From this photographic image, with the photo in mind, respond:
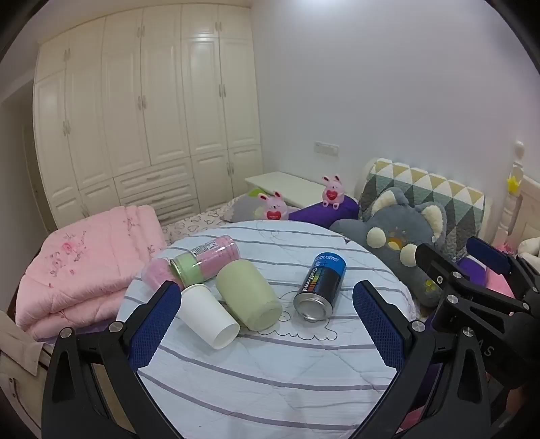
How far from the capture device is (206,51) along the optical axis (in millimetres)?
1470

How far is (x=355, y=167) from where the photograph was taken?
126.9cm

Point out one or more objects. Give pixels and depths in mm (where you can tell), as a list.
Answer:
- pale green cup (249, 295): 289 mm
- folded pink quilt (84, 270)
- grey plush toy (398, 246): 721 mm
- white paper cup (208, 316): 258 mm
- round striped table (270, 371): 226 mm

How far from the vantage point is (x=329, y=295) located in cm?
28.2

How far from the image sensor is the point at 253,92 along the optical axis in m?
1.912

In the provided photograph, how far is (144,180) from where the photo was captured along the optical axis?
1693 millimetres

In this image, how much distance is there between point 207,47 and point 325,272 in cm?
222.7

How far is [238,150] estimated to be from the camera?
210.8cm

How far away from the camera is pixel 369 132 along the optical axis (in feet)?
3.548

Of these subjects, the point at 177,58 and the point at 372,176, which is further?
the point at 177,58

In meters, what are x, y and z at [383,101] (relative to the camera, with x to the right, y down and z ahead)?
(0.681, -0.697, 0.907)

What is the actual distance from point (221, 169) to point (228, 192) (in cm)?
27.7

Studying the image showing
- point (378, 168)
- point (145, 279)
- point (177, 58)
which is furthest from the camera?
point (177, 58)

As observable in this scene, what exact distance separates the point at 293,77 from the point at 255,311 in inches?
70.11

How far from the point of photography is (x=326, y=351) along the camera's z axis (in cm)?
24.6

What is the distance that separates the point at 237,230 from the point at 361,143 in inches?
41.20

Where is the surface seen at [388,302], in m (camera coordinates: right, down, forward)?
(0.220, 0.143, 0.305)

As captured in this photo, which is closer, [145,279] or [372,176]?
[145,279]
